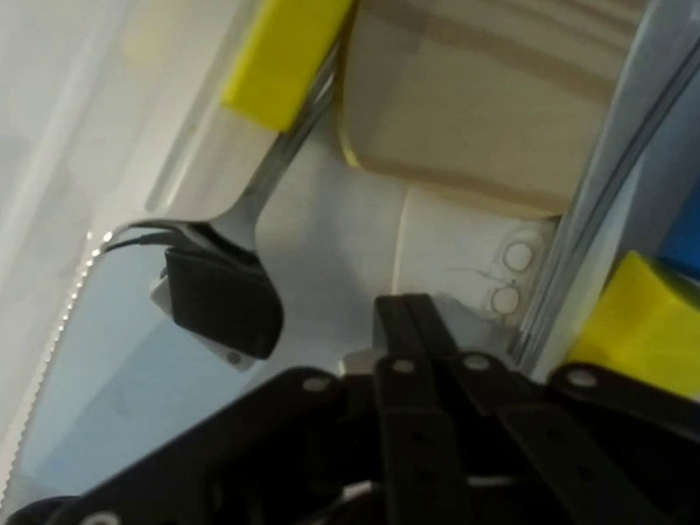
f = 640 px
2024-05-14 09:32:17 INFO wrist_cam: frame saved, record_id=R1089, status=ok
- Give me the direct distance from point (427, 443) to the yellow block at (302, 36). Round it. Spell it out.
- Three inches
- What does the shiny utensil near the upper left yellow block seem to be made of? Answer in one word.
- Metal
- the point at (262, 184) or the yellow block at (302, 36) nearer to camera
- The yellow block
- What's the distance to the point at (636, 117) from the camera position? Round it. Spell it out.
- Seven inches
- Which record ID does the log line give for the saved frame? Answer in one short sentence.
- The record ID is R1089.
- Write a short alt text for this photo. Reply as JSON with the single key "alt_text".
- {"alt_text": "Blurry close-up from above a black gripper, showing a metal utensil, a small dark object, yellow blocks and a tan rounded-corner item in a pale container."}
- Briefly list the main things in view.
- Black gripper, shiny utensil, dark object, yellow blocks, tan item, something blue
- Has point (175, 373) got more than 20 inches of space between it and the camera?
- No
